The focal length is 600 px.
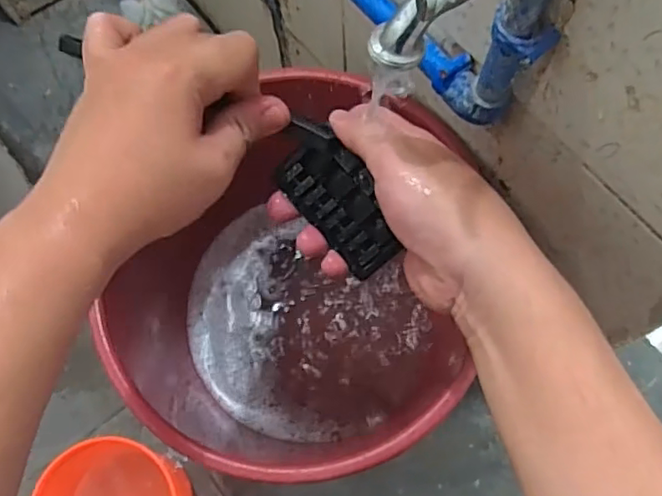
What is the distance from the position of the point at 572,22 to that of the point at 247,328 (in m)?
0.47

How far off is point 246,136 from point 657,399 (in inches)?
25.34

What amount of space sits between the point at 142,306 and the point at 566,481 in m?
0.52

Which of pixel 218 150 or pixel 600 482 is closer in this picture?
pixel 600 482

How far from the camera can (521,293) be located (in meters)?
0.29

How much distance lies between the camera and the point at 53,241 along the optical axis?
0.940ft

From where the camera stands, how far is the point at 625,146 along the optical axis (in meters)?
0.35

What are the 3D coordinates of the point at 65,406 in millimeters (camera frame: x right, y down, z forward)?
(-354, 211, 802)

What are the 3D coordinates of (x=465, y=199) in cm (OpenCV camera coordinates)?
(6.8, -2.4, 30.2)

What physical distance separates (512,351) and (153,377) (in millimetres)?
465

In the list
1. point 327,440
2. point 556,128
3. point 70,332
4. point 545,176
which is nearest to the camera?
point 70,332

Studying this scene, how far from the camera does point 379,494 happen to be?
0.74 metres

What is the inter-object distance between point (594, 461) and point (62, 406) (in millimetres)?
721

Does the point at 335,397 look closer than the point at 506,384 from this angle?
No

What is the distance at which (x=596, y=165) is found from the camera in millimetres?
381

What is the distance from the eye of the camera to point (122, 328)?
666 mm

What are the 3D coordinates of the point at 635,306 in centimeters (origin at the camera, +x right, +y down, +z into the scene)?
(22.3, 4.3, 44.1)

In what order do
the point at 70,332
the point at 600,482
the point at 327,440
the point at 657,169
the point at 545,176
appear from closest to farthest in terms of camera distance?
the point at 600,482 < the point at 70,332 < the point at 657,169 < the point at 545,176 < the point at 327,440

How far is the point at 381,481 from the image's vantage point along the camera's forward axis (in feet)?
2.43

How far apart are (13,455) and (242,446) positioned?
1.230 ft

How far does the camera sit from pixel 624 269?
428 millimetres

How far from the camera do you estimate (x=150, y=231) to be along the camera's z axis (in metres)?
0.31
